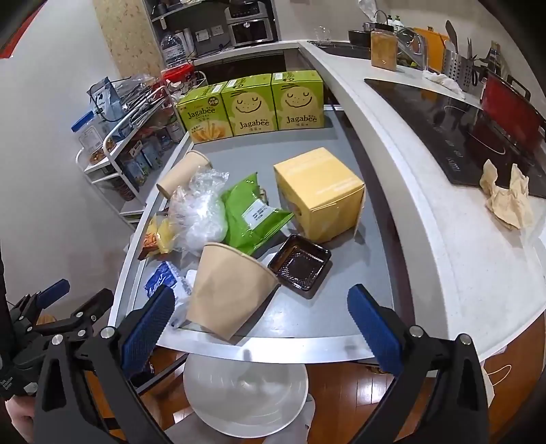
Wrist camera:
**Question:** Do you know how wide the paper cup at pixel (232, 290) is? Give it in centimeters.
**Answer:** around 7.3cm

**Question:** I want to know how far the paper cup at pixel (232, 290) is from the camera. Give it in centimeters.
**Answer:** around 20.0cm

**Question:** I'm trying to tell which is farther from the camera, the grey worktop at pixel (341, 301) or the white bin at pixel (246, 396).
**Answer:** the white bin

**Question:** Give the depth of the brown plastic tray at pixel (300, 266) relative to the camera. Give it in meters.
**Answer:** around 0.232m

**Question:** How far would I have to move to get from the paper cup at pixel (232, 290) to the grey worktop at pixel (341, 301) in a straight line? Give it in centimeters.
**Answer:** around 12.0cm

